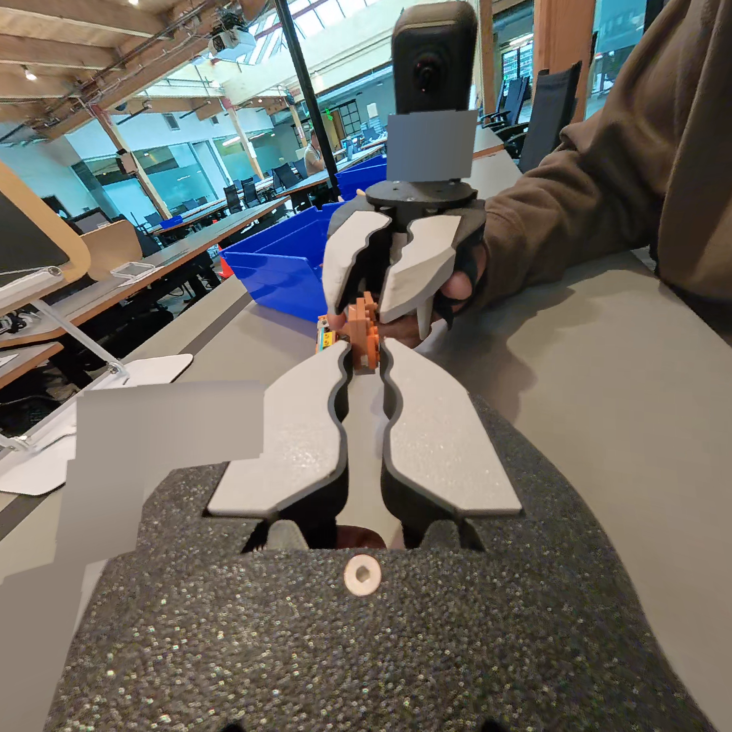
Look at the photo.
Operator: Judge whether the desk located at <594, 396> lies more than 30 centimeters away from the camera. True or false?
Robot: false
Operator: Judge whether the small orange lego assembly located at <363, 334> lies more than 8 centimeters away from the camera. True or false?
Robot: true
Operator: Judge whether the spot at pixel <38, 79> lies more than 200 centimeters away from the camera. True or false?
Robot: true
Operator: Judge whether the spot at pixel <466, 215> lies more than 26 centimeters away from the camera. True or false?
Robot: false
Operator: Judge whether the spot at pixel <716, 332> lies more than 9.5 centimeters away from the camera. True or false?
Robot: true
Operator: Judge whether the spot at pixel <295, 558> lies more than 2 centimeters away from the camera. True or false?
Robot: true
Operator: is the spot at pixel <462, 446> behind the spot at pixel <646, 395> depth-wise
True or false?
Robot: false
